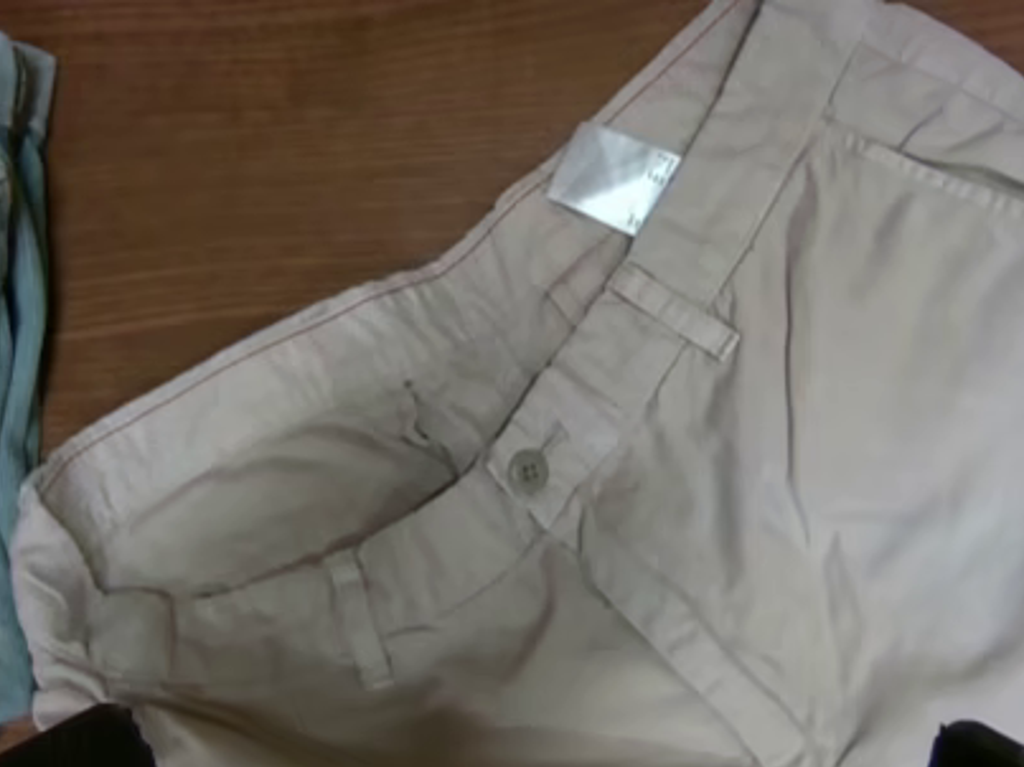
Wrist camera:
To place the fly button located at column 527, row 468 at the white label located at column 613, row 176, would a person move it down or up in the picture? Return JSON.
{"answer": "up"}
Does the white label located at column 613, row 176 measure more than 1 inch in width? Return JSON.
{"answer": true}
